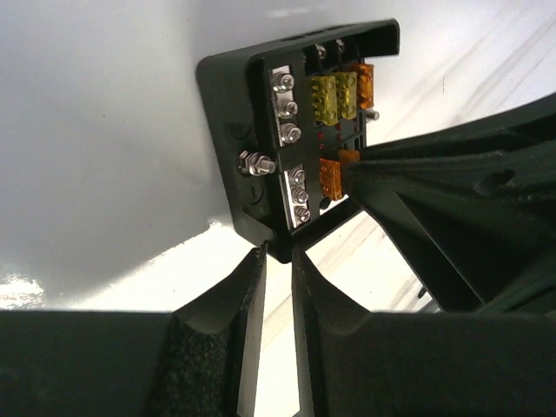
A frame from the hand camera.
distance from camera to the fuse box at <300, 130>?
13.6 cm
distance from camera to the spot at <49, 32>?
9.9 cm
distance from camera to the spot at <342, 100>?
14.5 cm
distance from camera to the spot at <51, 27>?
9.9 cm
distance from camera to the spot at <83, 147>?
11.4 cm
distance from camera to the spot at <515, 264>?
10.7 cm
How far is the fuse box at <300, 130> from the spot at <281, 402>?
21.0 cm
